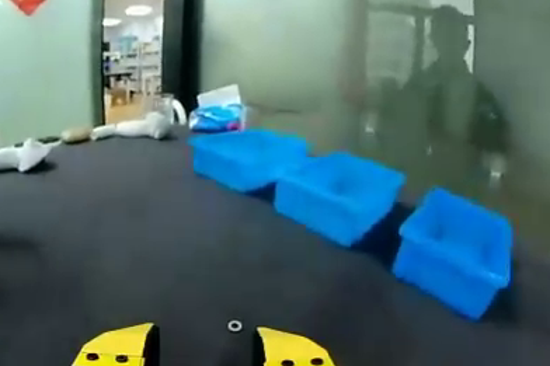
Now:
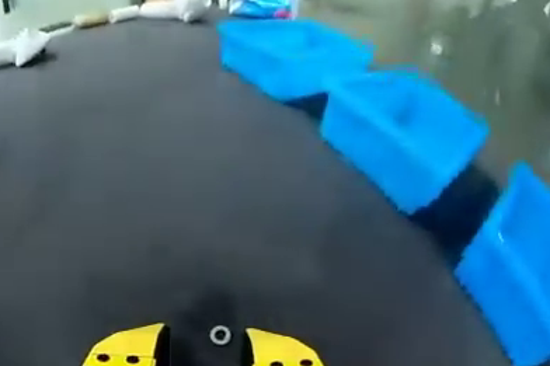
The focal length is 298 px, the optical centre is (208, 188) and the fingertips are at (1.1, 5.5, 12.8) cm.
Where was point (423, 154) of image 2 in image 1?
[353, 204]
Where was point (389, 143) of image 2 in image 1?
[327, 202]
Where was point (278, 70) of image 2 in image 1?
[238, 169]
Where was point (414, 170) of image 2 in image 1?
[347, 215]
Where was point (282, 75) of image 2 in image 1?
[241, 171]
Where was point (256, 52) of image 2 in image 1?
[219, 157]
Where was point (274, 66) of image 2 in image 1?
[234, 166]
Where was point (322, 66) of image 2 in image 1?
[271, 162]
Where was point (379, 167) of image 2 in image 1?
[322, 221]
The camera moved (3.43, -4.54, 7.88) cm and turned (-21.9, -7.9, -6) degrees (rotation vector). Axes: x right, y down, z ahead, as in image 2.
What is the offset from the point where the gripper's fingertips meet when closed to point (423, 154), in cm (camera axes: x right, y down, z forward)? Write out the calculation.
Match in image 1: (353, 204)
Lens distortion: too large to triangulate
Depth by eye ≈ 15.7 cm
Right of the camera ≈ 14.0 cm
Down from the camera ≈ -2.2 cm
Offset = (right, down, depth) − fingertips = (14.0, -2.2, 15.7) − (1.1, 5.5, 12.8) = (12.9, -7.7, 2.9) cm
Between the fingers? no
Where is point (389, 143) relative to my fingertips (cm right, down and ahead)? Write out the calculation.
Match in image 1: (327, 202)
Lens distortion: too large to triangulate
Depth by eye ≈ 17.9 cm
Right of the camera ≈ 12.7 cm
Down from the camera ≈ -3.1 cm
Offset = (right, down, depth) − fingertips = (12.7, -3.1, 17.9) − (1.1, 5.5, 12.8) = (11.6, -8.6, 5.1) cm
Between the fingers? no
